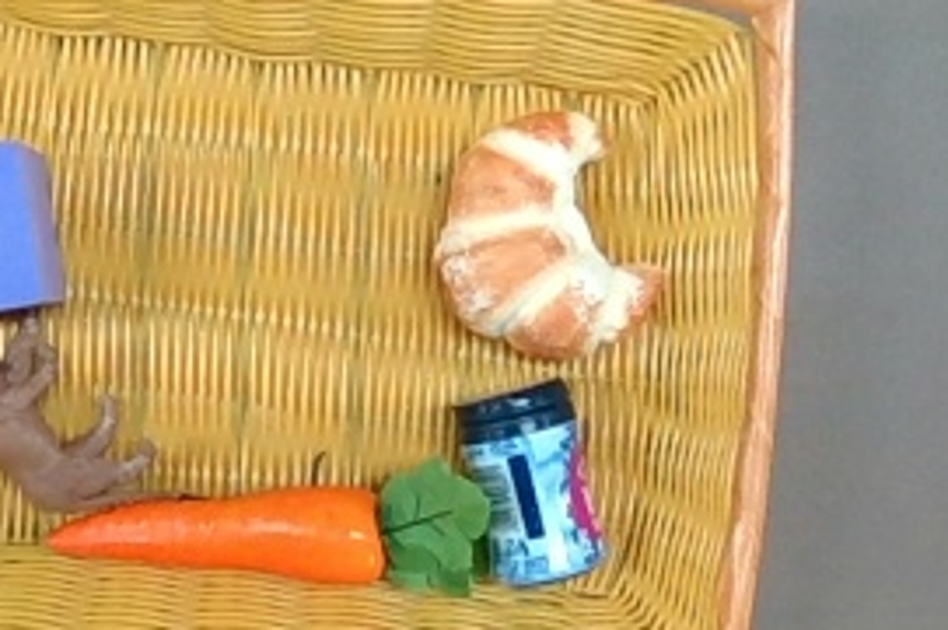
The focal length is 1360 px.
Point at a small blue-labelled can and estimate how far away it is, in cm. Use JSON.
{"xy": [519, 435], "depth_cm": 53.5}
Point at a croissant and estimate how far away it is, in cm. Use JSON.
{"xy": [526, 278], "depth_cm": 52.3}
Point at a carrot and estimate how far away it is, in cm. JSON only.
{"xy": [302, 530], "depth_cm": 55.1}
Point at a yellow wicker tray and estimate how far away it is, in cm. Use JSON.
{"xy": [253, 103], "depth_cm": 55.4}
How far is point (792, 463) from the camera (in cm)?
57.7
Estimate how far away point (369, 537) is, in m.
0.548
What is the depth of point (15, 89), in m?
0.550
